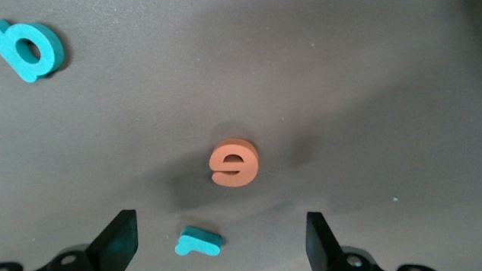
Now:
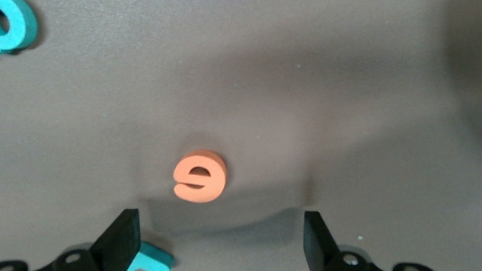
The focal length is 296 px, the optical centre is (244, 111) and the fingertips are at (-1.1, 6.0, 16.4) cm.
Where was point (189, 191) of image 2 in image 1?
[226, 178]
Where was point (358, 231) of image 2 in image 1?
[392, 193]
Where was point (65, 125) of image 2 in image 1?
[105, 134]
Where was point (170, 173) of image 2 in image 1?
[205, 163]
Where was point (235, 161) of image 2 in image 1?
[264, 144]
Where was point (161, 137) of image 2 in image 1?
[192, 132]
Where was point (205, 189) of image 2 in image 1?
[240, 174]
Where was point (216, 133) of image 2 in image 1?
[243, 121]
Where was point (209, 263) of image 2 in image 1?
[255, 238]
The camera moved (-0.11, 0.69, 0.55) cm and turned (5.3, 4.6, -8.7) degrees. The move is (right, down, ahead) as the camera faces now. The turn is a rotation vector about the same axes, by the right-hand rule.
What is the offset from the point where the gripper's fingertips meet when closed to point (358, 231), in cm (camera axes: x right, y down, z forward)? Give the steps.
In image 1: (392, 193)
Lens distortion: small
Without the rotation = (392, 193) rotated by (-5.3, -4.6, 8.7) degrees = (352, 240)
Shift in y = 240 − 231 = 9 px, too small to triangulate
Depth by eye ≈ 15.8 cm
Right of the camera = (x − centre x) × depth / focal length = (358 − 244) × 15.8 / 296 = 6.1 cm
Down from the camera = (y − centre y) × depth / focal length = (231 − 111) × 15.8 / 296 = 6.4 cm
Offset = (right, down, depth) − fingertips = (6.1, 6.4, 15.8) − (-1.1, 6.0, 16.4) = (7.2, 0.4, -0.6) cm
Would the fingertips close on that exact spot? no
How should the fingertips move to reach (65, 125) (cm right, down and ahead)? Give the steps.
In image 1: (105, 134)
Lens distortion: small
Without the rotation = (105, 134) rotated by (-5.3, -4.6, 8.7) degrees = (69, 139)
Shift in y = 139 − 125 = 14 px
Pixels from centre = 139 − 111 = 28 px
Depth = (focal length × move down − pixels from centre × move ahead) / shift = (296 × 0.69 − 28 × 0.55) / 14 = (204.24 − 15.4) / 14 = 188.84 / 14 = 13.5 cm
Right of the camera = (x − centre x) × depth / focal length = (65 − 244) × 13.5 / 296 = -8.2 cm
Down from the camera = (y − centre y) × depth / focal length = (125 − 111) × 13.5 / 296 = 0.6 cm
Offset = (right, down, depth) − fingertips = (-8.2, 0.6, 13.5) − (-1.1, 6.0, 16.4) = (-7.1, -5.4, -2.9) cm
Would the fingertips close on that exact spot? no
